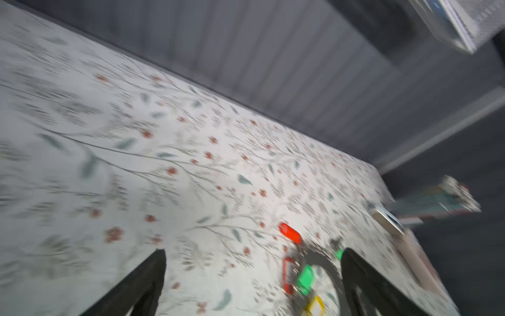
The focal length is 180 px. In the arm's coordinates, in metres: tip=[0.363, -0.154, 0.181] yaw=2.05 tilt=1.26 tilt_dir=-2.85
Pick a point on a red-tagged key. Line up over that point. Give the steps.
Red-tagged key: at (288, 232)
Spot straight below the gripper: (177, 300)
Offset right in the image ≈ 0.176 m
Offset up in the image ≈ 0.104 m
Image right, in the arm's axes = (cos(yaw), sin(yaw)) = (cos(2.05), sin(2.05)) = (-0.461, 0.887)
Image up, in the arm's axes = (-sin(yaw), cos(yaw)) = (-0.887, -0.461)
Move = offset right * image right + offset up * image up = 0.176 * (-0.461, 0.887) + 0.104 * (-0.887, -0.461) = (-0.173, 0.108) m
New position = tip + move = (0.363, -0.154) + (-0.173, 0.108) = (0.190, -0.046) m
Length of the move = sqrt((-0.173)^2 + 0.108^2) = 0.204 m
Lined up before moving (within 0.02 m)? 0.204 >= 0.02, so no
